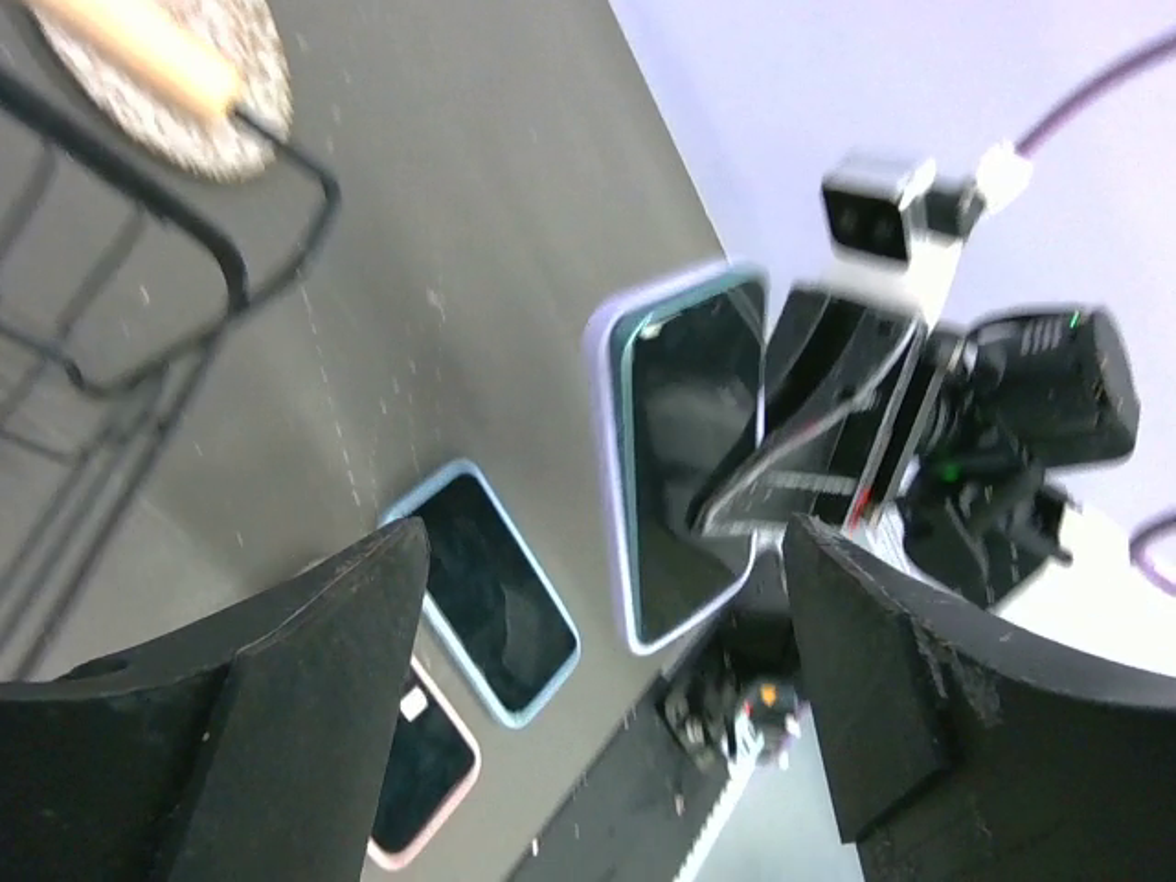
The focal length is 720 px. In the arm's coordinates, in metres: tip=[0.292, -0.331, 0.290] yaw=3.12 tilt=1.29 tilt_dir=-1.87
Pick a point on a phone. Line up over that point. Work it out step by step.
Phone: pixel (497, 610)
Spot straight below the gripper: (224, 608)
Error right in the image ≈ 0.153 m
Error up in the image ≈ 0.007 m
Image right, in the arm's axes = (cos(yaw), sin(yaw)) = (cos(3.12), sin(3.12)) = (-1.000, 0.022)
Image up, in the arm's axes = (-sin(yaw), cos(yaw)) = (-0.022, -1.000)
Move = error right × image right + error up × image up = 0.153 × (-1.000, 0.022) + 0.007 × (-0.022, -1.000) = (-0.153, -0.004) m
Target = tip + move = (0.292, -0.331) + (-0.153, -0.004) = (0.139, -0.335) m
Length of the move = √((-0.153)² + (-0.004)²) = 0.153 m
Lined up to begin with (within 0.02 m)? 0.153 ≥ 0.02, so no
